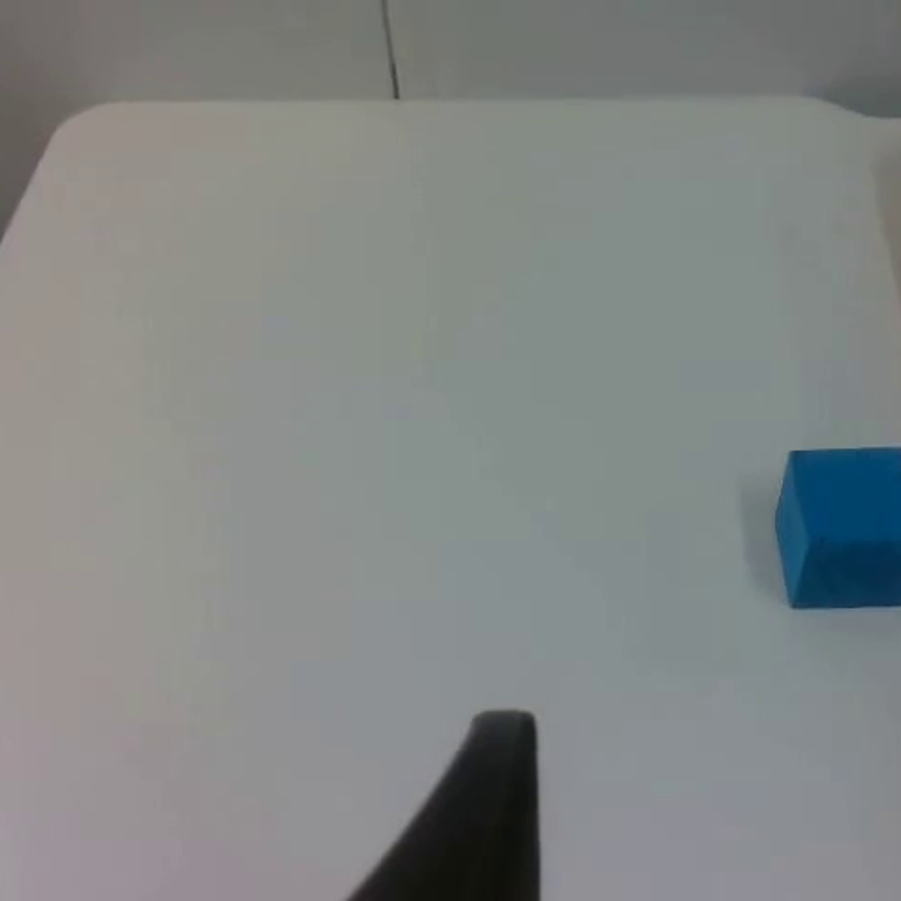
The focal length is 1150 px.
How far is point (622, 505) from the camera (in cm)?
53.1
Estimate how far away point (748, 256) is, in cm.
65.2
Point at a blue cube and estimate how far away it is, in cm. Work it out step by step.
Pixel: (853, 528)
Opposite edges: (853, 449), (853, 607)
Apparent span = 607 - 449 = 158 px
Actual span ≈ 6.7 cm
Distance = focal length · actual span / apparent span = 1150 · 6.7 / 158 = 48.8 cm
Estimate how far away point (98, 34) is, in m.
0.719
